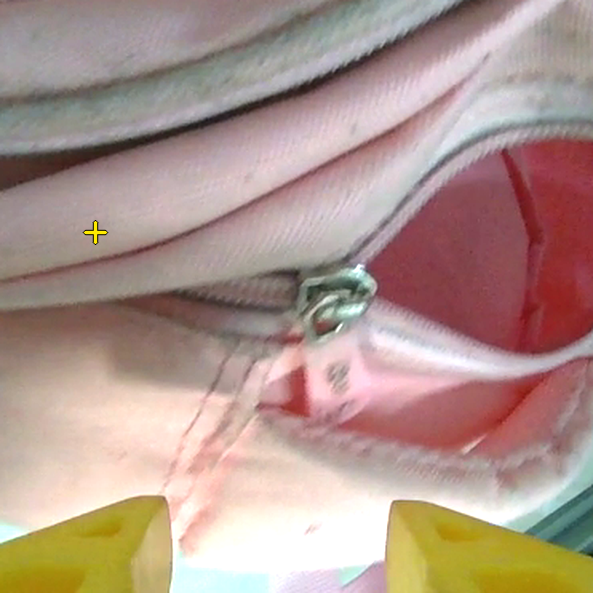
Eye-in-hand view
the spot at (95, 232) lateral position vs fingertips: left by 2.9 cm
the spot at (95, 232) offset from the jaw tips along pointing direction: 2.4 cm
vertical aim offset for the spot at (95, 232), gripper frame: up by 3.8 cm
